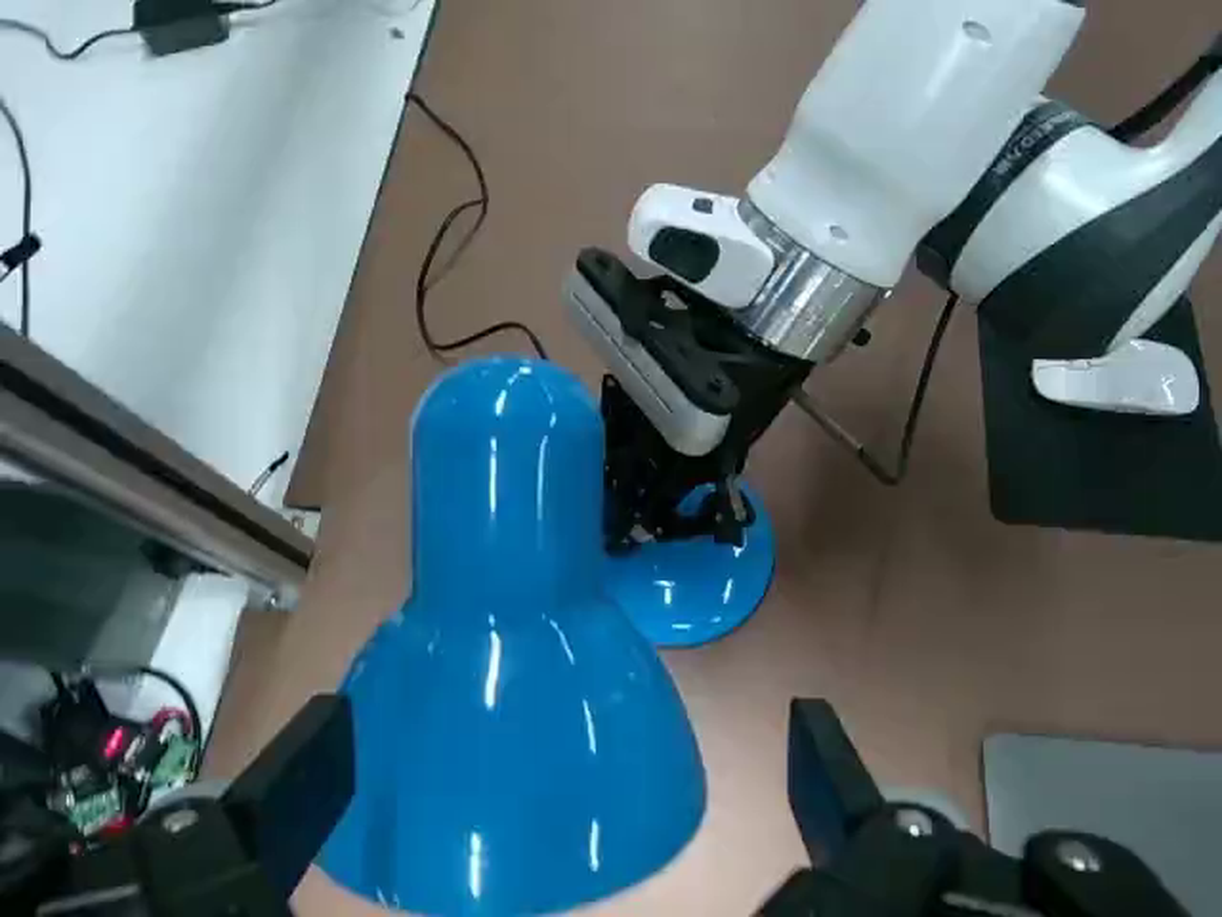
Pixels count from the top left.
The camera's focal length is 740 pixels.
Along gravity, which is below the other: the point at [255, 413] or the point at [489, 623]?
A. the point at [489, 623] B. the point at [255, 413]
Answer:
B.
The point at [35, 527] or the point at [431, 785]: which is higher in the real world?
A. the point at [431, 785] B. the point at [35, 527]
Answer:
A.
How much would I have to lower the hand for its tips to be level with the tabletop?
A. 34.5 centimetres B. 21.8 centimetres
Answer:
A.
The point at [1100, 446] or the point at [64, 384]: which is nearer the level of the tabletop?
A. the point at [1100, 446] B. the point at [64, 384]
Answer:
A.
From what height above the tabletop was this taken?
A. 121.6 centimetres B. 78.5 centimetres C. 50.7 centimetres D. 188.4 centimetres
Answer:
C.
